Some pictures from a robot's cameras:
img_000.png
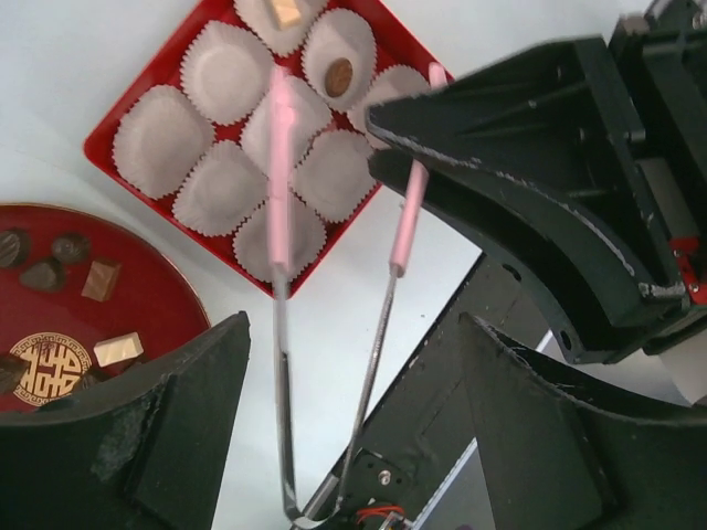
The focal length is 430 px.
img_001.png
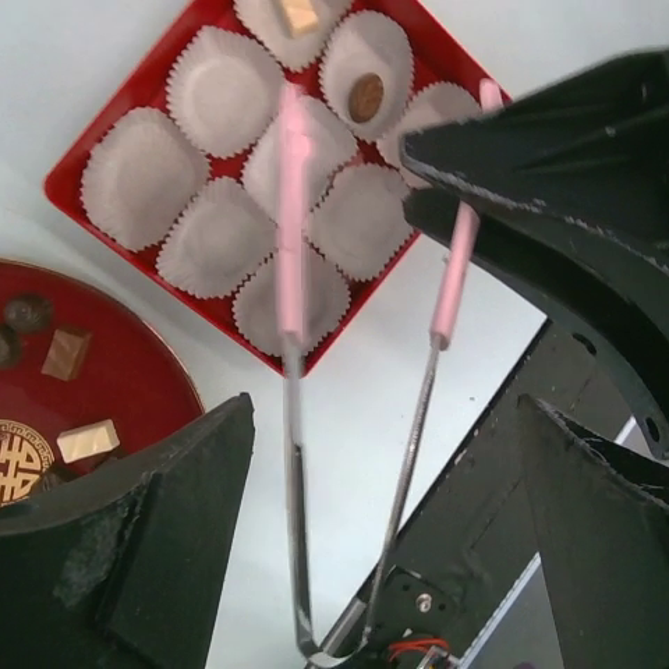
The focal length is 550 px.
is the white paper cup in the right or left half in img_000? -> Left.
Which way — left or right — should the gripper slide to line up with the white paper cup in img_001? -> Left.
